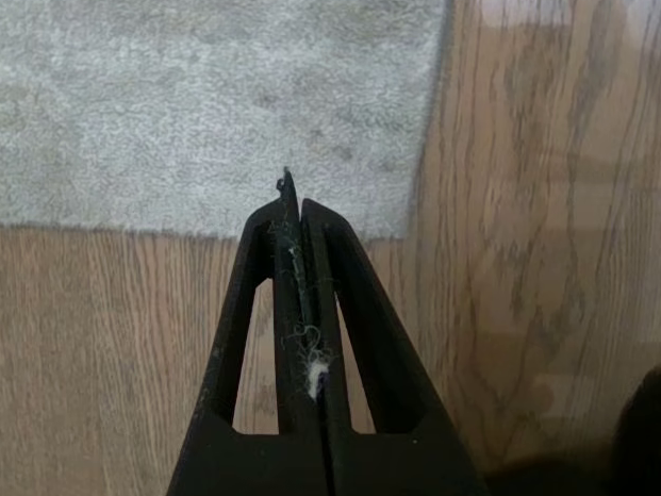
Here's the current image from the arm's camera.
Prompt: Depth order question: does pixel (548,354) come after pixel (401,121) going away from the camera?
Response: yes

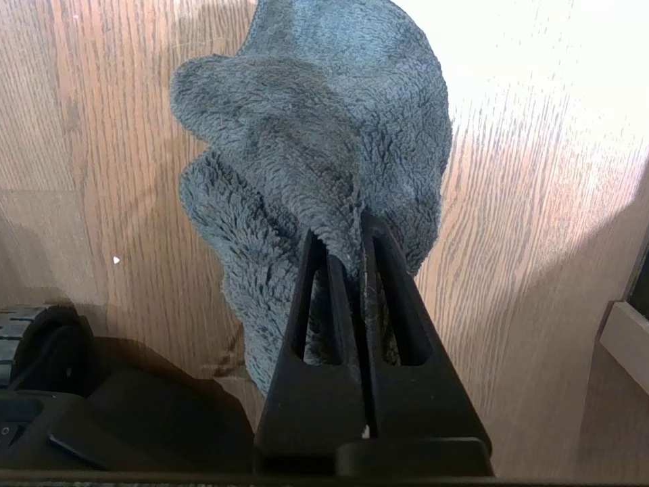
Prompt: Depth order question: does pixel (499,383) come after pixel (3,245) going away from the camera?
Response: yes

